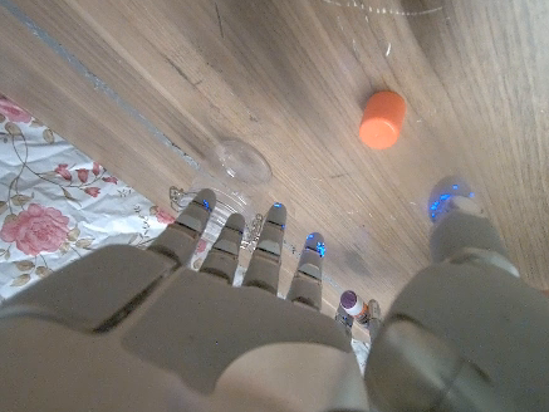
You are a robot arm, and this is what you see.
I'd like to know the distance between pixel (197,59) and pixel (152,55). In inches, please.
Approx. 1.9 inches
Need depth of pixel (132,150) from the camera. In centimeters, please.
Approx. 43.0 centimeters
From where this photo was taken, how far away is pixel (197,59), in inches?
Approx. 9.4 inches
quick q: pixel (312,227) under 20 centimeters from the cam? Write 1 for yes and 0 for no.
0
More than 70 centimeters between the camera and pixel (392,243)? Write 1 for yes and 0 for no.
0
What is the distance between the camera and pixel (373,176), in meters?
Approx. 0.260 meters
